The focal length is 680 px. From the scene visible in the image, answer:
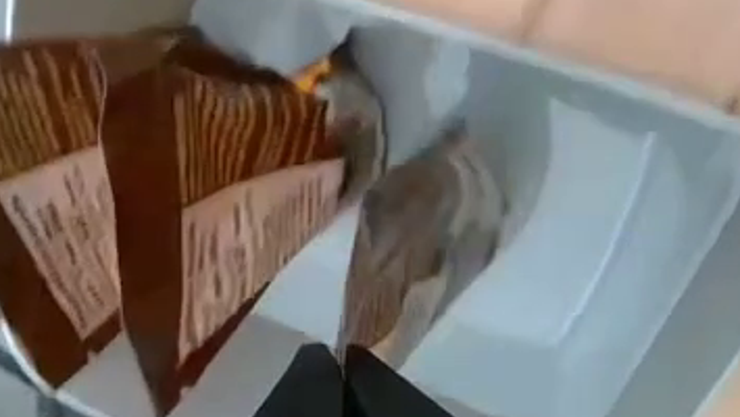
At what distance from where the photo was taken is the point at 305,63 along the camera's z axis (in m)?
0.227

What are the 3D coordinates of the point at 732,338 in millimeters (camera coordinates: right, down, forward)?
(86, 32, 173)

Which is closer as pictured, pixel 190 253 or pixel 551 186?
pixel 190 253

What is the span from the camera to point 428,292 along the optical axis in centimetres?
15.0

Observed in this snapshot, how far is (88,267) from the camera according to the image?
0.507 feet

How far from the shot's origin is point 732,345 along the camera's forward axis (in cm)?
17.1

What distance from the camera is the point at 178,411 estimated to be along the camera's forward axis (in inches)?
8.15

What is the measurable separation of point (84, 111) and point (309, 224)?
64 mm

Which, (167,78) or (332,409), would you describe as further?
(167,78)

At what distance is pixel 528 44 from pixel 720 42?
0.158 feet

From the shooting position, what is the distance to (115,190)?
122mm

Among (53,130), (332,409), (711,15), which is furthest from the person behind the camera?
(711,15)

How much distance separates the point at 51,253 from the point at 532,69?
14.4 centimetres

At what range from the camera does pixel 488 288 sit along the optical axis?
236 millimetres

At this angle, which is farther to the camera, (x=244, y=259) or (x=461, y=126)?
(x=461, y=126)

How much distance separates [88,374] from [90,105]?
88 mm

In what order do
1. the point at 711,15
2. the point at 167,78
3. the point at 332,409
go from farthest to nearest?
the point at 711,15 > the point at 167,78 > the point at 332,409

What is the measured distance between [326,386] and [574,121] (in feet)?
0.493

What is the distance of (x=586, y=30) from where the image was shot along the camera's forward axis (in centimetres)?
20.3

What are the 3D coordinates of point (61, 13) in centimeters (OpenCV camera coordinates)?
(-7.9, -5.0, 16.8)

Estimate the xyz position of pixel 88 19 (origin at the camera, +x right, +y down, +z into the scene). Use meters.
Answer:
(-0.076, -0.051, 0.178)

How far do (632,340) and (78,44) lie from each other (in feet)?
0.616

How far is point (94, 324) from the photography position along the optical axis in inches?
6.08
